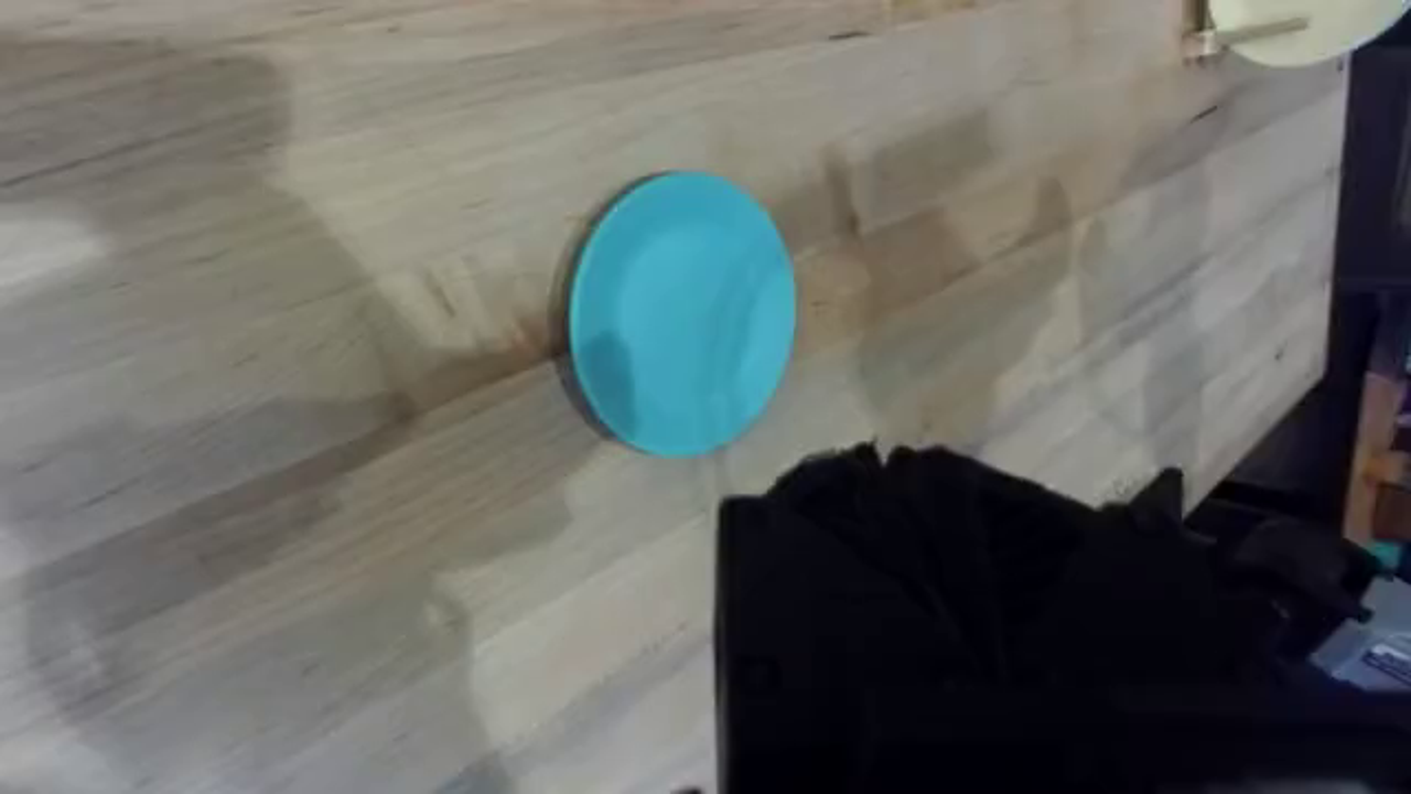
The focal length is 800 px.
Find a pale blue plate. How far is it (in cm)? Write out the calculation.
Position in the image: (684, 276)
Edges: (681, 173), (681, 455)
Size in the image = 455 − 173 = 282 px
True size ≈ 11.4 cm
Distance = focal length × true size ÷ size in the image = 800 × 11.4 ÷ 282 = 32.3 cm
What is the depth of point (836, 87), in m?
0.369
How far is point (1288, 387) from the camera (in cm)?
85.3
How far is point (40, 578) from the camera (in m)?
0.215
